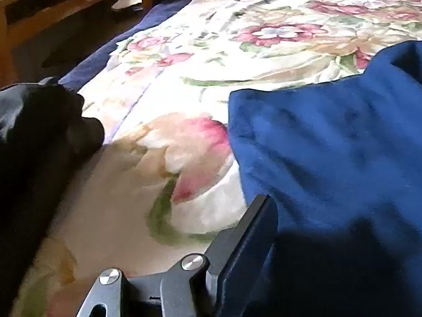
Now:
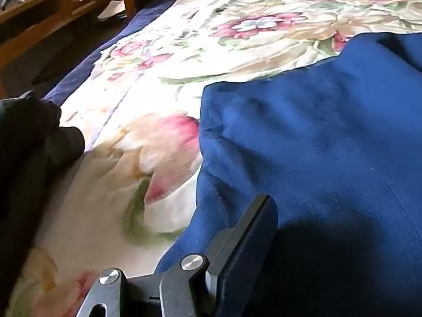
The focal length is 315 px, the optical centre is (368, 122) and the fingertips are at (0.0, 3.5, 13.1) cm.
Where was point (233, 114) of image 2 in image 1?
[265, 122]
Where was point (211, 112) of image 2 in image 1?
[241, 119]
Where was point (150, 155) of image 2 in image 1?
[177, 156]
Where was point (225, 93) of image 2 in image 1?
[255, 101]
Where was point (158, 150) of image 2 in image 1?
[185, 151]
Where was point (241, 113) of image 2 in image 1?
[273, 123]
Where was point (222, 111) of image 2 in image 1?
[252, 118]
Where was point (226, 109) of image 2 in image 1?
[257, 118]
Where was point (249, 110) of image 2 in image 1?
[282, 120]
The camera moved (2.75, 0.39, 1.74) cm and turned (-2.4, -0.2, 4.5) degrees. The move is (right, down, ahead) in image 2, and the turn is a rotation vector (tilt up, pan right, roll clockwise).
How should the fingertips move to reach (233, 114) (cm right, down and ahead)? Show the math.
In image 1: (265, 122)
Lens distortion: too large to triangulate
Depth ≈ 25.5 cm
Right of the camera ≈ -11.8 cm
Down from the camera ≈ -0.7 cm
Offset = (right, down, depth) - fingertips = (-11.8, -0.7, 25.5) - (0.0, 3.5, 13.1) = (-11.8, -4.2, 12.4) cm
Between the fingers? no
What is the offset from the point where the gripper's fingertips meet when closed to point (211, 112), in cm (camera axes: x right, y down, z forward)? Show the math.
In image 1: (241, 119)
Lens distortion: too large to triangulate
Depth ≈ 26.8 cm
Right of the camera ≈ -14.7 cm
Down from the camera ≈ -0.9 cm
Offset = (right, down, depth) - fingertips = (-14.7, -0.9, 26.8) - (0.0, 3.5, 13.1) = (-14.7, -4.4, 13.7) cm
Between the fingers? no
